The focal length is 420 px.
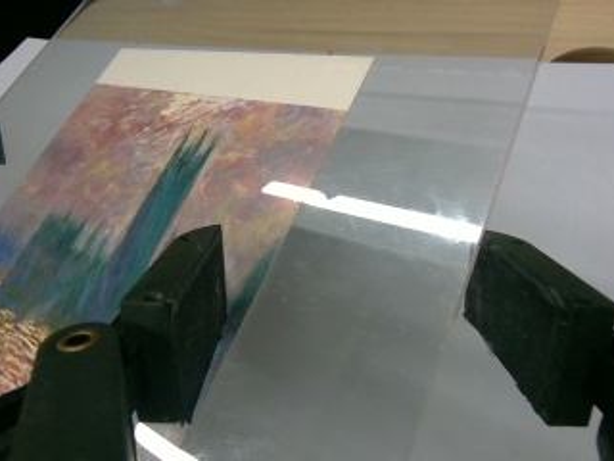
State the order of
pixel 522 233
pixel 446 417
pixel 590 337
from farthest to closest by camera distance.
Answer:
pixel 522 233 → pixel 446 417 → pixel 590 337

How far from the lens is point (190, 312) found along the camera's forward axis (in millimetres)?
73

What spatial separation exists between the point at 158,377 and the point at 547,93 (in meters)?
0.218

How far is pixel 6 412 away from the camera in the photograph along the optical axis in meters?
0.061

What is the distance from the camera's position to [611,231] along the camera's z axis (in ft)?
0.525

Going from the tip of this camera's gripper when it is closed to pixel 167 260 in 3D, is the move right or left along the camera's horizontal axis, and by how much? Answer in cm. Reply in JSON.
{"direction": "left", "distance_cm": 3.7}

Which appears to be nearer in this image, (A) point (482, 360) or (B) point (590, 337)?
(B) point (590, 337)

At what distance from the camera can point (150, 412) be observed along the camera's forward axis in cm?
6.8

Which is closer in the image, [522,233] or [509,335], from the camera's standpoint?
[509,335]

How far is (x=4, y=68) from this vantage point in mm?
453

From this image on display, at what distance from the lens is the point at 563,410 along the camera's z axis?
0.068 m

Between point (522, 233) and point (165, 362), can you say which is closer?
point (165, 362)

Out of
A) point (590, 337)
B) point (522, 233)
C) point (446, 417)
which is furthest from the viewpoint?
point (522, 233)

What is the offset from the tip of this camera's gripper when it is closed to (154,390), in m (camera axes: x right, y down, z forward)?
(-0.035, 0.020, -0.045)

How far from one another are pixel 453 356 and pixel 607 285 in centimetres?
6.2

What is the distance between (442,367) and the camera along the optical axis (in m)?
0.155

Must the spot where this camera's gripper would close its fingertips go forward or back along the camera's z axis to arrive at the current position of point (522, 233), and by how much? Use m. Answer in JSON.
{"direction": "forward", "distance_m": 0.059}

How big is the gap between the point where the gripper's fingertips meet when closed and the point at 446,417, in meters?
0.079

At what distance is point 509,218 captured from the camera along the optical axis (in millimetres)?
177

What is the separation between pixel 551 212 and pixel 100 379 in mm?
176

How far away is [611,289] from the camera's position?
0.492 ft

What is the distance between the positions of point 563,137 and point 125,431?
0.678ft

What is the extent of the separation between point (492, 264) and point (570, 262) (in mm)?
98

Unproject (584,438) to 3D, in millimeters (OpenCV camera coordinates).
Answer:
(82, 61, 121)

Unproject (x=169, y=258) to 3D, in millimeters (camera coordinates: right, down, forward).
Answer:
(-27, 5, 82)

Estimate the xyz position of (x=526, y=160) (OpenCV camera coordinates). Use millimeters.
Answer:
(100, -32, 188)
